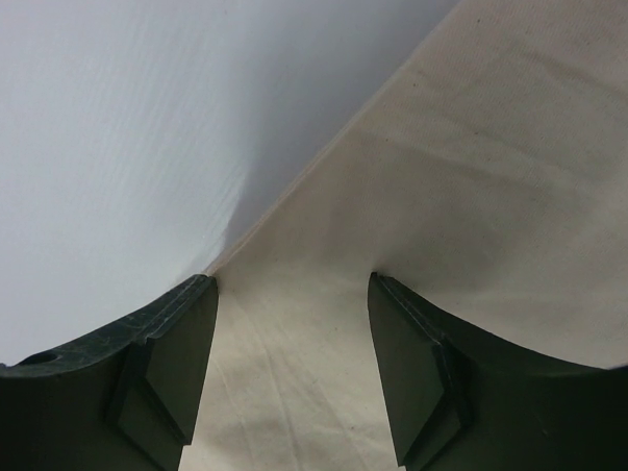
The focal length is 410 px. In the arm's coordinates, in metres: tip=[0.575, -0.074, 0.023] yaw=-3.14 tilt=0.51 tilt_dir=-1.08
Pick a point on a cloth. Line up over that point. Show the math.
Cloth: at (474, 187)
Going straight down, the gripper lands at: (286, 275)
Gap right in the picture ≈ 0.058 m
Gap up in the picture ≈ 0.039 m
Picture right, in the arm's axes = (cos(yaw), sin(yaw)) = (cos(-3.14), sin(-3.14)) = (-1.000, -0.002)
Picture up, in the arm's axes = (-sin(yaw), cos(yaw)) = (0.002, -1.000)
Move = gap right · picture right + gap up · picture up = 0.058 · (-1.000, -0.002) + 0.039 · (0.002, -1.000) = (-0.058, -0.039) m
New position = tip + move = (0.575, -0.074) + (-0.058, -0.039) = (0.517, -0.113) m
Length of the move = √((-0.058)² + (-0.039)²) = 0.070 m
Lined up to begin with (within 0.02 m)? 0.070 ≥ 0.02, so no
